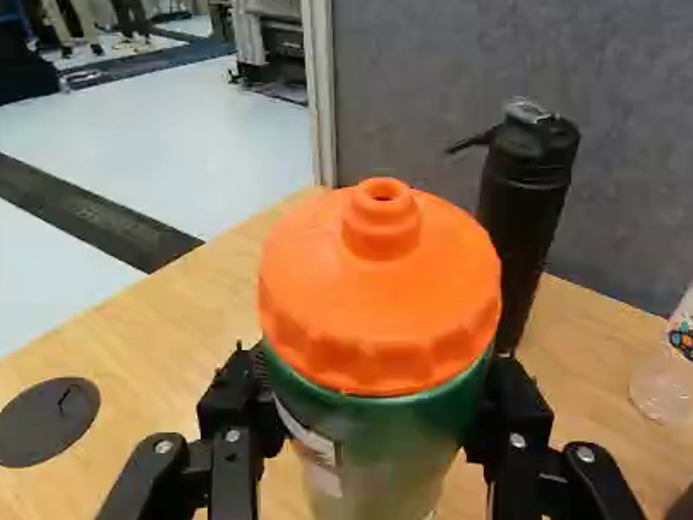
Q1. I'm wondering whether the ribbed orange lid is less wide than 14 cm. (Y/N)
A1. Y

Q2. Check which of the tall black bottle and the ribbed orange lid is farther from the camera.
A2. The tall black bottle

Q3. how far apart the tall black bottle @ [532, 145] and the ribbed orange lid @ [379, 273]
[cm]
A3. 27 cm

